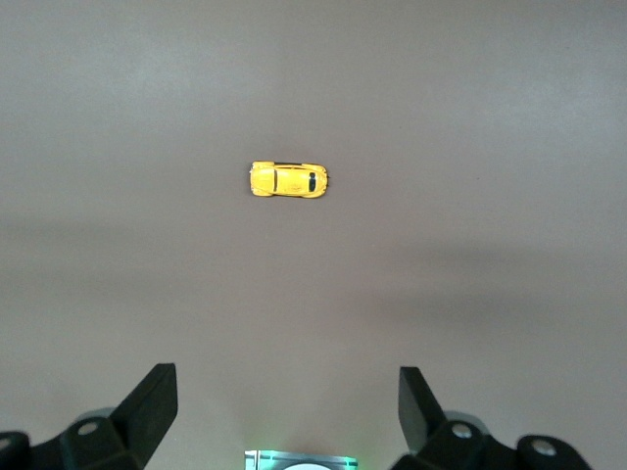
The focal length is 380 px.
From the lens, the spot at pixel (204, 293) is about 23.0 in away.
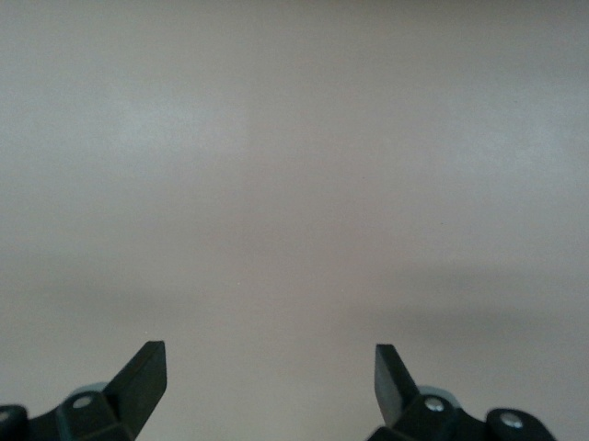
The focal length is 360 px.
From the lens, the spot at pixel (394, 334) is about 21.2 in away.
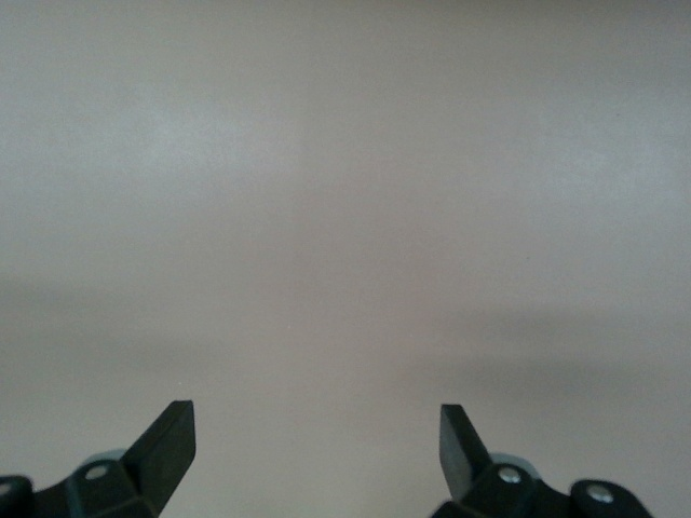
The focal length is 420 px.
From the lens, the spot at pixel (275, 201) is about 20.4 in away.
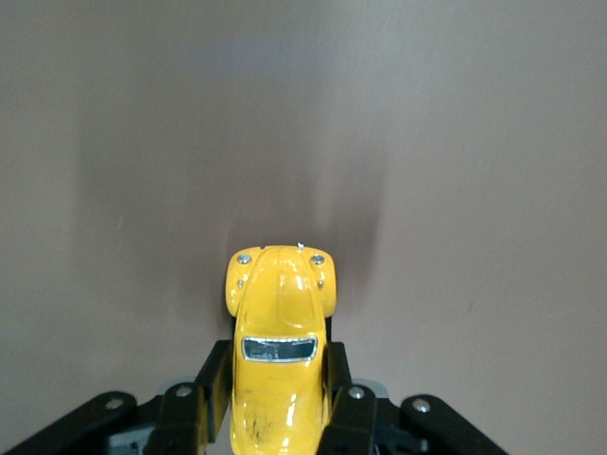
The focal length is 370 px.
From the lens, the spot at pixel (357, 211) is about 6.6 in away.
